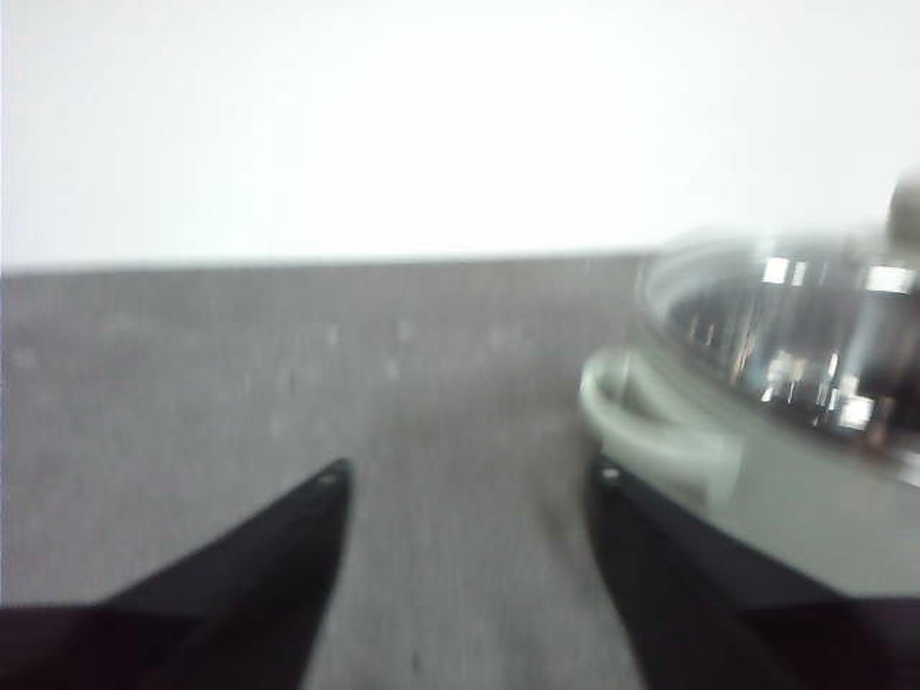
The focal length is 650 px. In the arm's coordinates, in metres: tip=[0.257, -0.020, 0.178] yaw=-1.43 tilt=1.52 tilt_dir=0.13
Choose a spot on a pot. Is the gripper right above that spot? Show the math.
Pot: at (805, 488)
Going straight down, the gripper lands: below the picture
Offset right in the picture: about 0.112 m
Offset up in the picture: about 0.067 m
Picture right, in the arm's axes = (cos(yaw), sin(yaw)) = (cos(-1.43), sin(-1.43)) = (0.140, -0.990)
Picture up, in the arm's axes = (-sin(yaw), cos(yaw)) = (0.990, 0.140)
Move = offset right * picture right + offset up * picture up = 0.112 * (0.140, -0.990) + 0.067 * (0.990, 0.140) = (0.082, -0.102) m
Goal = tip + move = (0.257, -0.020) + (0.082, -0.102) = (0.339, -0.122) m
Length of the move = sqrt(0.082^2 + (-0.102)^2) = 0.131 m
Lined up (within 0.02 m)? 0.131 >= 0.02, so no
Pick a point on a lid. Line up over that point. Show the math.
Lid: at (805, 324)
Going straight down, the gripper lands: below the picture
Offset right in the picture: about 0.201 m
Offset up in the picture: about 0.248 m
Picture right, in the arm's axes = (cos(yaw), sin(yaw)) = (cos(-1.43), sin(-1.43)) = (0.140, -0.990)
Picture up, in the arm's axes = (-sin(yaw), cos(yaw)) = (0.990, 0.140)
Move = offset right * picture right + offset up * picture up = 0.201 * (0.140, -0.990) + 0.248 * (0.990, 0.140) = (0.274, -0.164) m
Goal = tip + move = (0.257, -0.020) + (0.274, -0.164) = (0.531, -0.184) m
Length of the move = sqrt(0.274^2 + (-0.164)^2) = 0.319 m
Lined up before the move (within 0.02 m)? 0.319 >= 0.02, so no
